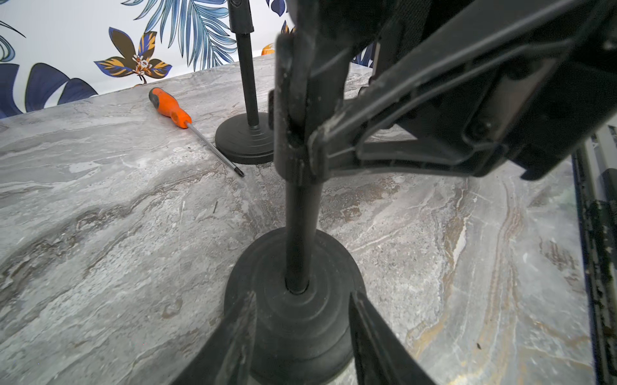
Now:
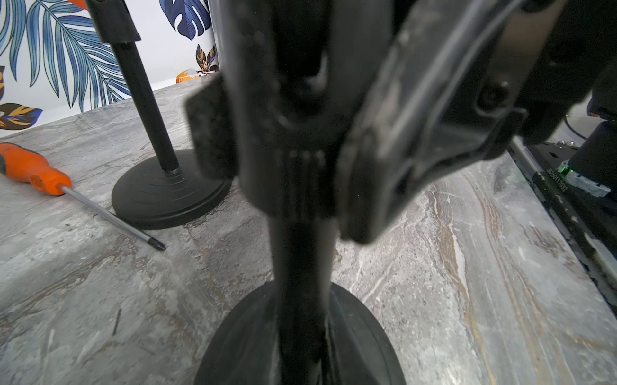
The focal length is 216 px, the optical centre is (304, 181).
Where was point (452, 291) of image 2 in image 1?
[442, 260]
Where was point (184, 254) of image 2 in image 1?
[254, 182]
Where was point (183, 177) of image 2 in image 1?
[260, 132]
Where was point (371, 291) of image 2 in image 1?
[376, 240]
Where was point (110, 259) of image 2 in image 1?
[212, 173]
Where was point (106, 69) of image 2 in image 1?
[214, 39]
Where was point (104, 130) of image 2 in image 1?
[209, 87]
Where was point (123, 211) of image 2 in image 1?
[221, 146]
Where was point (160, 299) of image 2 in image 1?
[238, 203]
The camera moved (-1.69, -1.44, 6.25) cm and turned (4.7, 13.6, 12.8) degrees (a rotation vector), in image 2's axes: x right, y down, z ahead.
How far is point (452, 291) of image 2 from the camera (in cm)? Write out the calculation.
In image 1: (442, 260)
Lens distortion: small, but non-square pixels can throw off triangulation
Depth by eye ≈ 15.9 cm
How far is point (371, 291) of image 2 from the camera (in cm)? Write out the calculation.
In image 1: (376, 240)
Lens distortion: small, but non-square pixels can throw off triangulation
Depth by eye ≈ 15.7 cm
